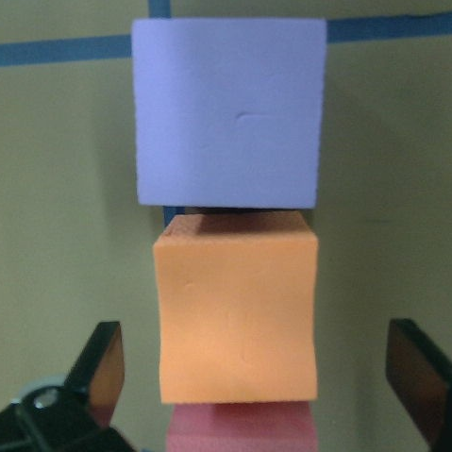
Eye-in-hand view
(1) Work out how far the gripper fingertips are from the purple block at (230,112). Reply in plain English.
Solution: I estimate 3.0 inches.
(2) As viewed from the wrist camera, by how much is the orange block at (235,310) above or below the gripper's line? Reply in plain English.
Solution: About 0.3 inches up.
(3) What left-right shift would put the TCP in line with the orange block at (235,310)? Reply in plain English.
Solution: I'd say 0.3 inches to the left.
